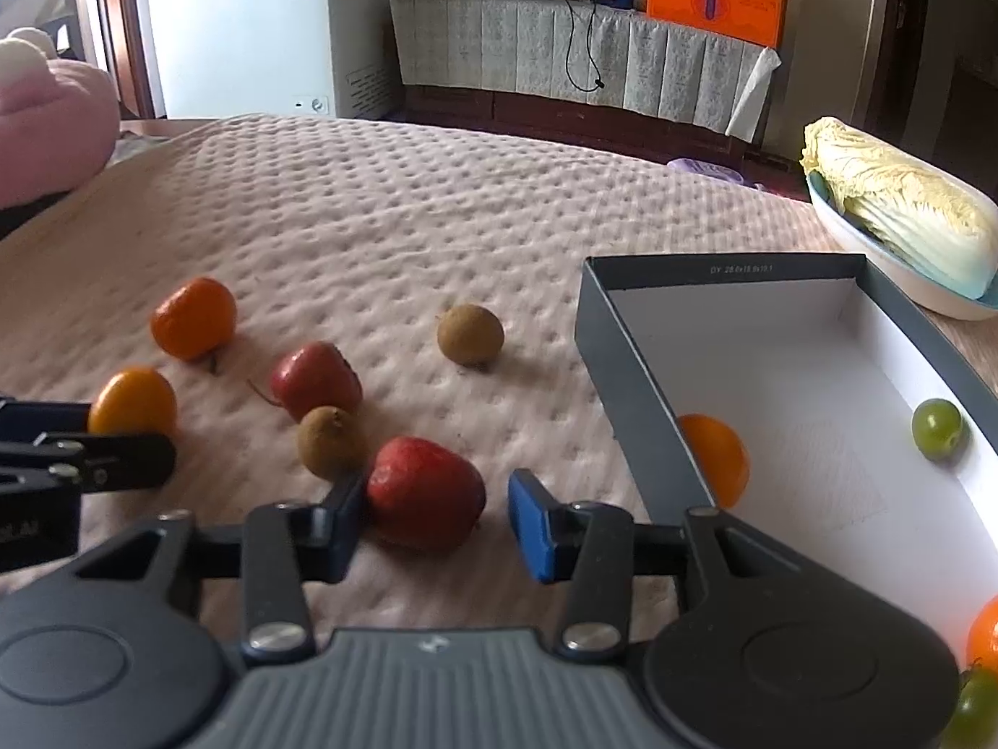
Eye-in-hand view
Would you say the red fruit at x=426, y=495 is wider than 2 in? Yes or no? no
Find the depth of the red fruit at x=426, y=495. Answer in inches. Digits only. 5.1
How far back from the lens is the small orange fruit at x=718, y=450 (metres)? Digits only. 0.146
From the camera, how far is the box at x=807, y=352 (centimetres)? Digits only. 21.9
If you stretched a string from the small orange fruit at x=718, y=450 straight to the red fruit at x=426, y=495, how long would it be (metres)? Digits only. 0.090
